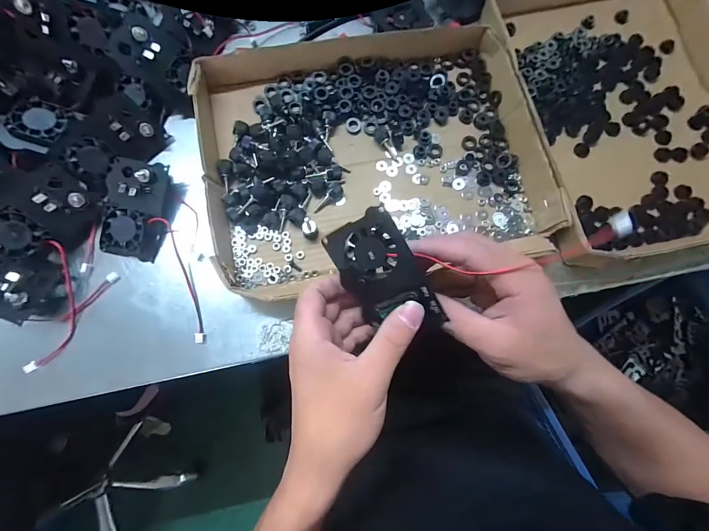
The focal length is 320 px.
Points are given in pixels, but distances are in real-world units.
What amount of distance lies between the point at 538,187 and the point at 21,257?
471 mm

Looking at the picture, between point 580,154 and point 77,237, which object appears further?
point 580,154

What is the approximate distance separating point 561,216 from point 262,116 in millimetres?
302

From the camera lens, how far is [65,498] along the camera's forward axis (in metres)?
0.79

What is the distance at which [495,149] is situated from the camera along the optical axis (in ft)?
1.08

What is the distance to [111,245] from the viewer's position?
291 mm

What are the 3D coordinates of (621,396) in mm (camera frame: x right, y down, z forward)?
(193, 95, 229)

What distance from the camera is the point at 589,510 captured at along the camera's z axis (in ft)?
0.82

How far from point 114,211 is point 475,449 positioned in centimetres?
40.9

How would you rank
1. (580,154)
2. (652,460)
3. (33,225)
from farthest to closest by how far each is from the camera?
(580,154) → (33,225) → (652,460)

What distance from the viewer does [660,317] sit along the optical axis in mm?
806

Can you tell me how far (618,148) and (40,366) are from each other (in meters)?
0.59

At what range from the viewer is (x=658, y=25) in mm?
359

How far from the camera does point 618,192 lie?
325 mm

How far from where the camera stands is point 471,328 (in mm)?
218

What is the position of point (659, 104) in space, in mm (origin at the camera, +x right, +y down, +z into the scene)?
(331, -175, 344)

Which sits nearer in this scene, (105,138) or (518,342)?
(518,342)

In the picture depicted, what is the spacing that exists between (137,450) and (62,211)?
2.885 feet

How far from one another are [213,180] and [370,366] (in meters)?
0.23

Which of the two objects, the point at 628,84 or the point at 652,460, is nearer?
the point at 652,460

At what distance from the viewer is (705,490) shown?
0.23m

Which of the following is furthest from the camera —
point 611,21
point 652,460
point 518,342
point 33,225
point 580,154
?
point 611,21

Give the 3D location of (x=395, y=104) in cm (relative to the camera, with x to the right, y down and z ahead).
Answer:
(4.4, -17.0, 33.3)
